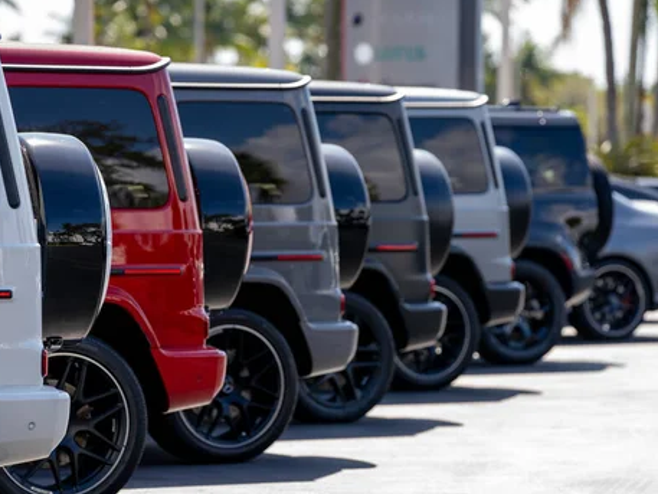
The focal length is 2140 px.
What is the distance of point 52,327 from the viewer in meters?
8.23

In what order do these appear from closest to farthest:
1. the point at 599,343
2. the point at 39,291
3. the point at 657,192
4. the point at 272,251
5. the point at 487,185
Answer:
the point at 39,291 < the point at 272,251 < the point at 487,185 < the point at 599,343 < the point at 657,192

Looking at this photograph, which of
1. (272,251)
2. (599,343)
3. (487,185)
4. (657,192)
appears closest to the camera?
(272,251)

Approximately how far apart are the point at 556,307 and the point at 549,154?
1.47 metres

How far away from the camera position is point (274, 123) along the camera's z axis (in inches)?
457

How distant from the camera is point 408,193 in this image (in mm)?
13607

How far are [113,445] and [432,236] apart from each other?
17.3ft

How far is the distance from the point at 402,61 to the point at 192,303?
1691cm

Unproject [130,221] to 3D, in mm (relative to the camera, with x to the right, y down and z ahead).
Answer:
(-906, -118, 9779)

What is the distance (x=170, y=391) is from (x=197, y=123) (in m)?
2.19

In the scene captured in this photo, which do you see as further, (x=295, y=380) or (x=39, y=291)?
(x=295, y=380)

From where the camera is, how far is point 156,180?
9786 millimetres

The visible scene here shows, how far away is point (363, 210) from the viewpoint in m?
12.4

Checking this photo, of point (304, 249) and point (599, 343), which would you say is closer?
point (304, 249)

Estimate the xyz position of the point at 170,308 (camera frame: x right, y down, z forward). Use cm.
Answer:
(-72, 28, 971)

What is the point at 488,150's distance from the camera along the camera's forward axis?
15720mm

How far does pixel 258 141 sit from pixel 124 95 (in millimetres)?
1990

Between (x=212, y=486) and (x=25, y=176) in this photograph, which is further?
(x=212, y=486)

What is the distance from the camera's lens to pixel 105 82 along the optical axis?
965 centimetres

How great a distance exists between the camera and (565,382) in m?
16.0

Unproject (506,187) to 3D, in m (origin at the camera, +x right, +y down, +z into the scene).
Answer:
(1.32, -0.44, 16.01)

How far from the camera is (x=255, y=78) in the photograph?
455 inches

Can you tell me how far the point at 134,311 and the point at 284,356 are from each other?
5.09 ft
